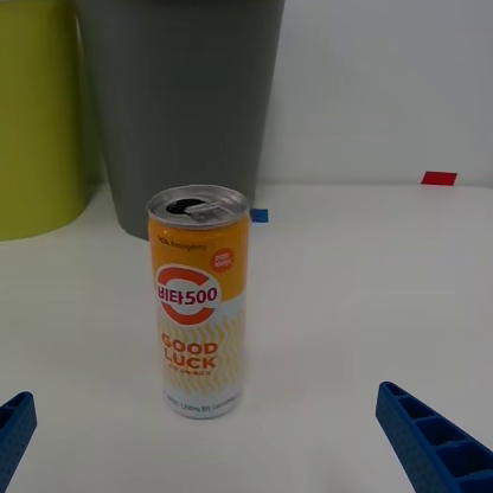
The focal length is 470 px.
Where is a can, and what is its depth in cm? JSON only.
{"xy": [197, 301], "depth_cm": 23.7}
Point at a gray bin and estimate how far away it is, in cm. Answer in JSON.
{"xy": [178, 106], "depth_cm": 40.4}
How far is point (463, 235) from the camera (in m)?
0.499
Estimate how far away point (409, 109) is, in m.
0.576
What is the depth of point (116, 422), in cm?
28.4
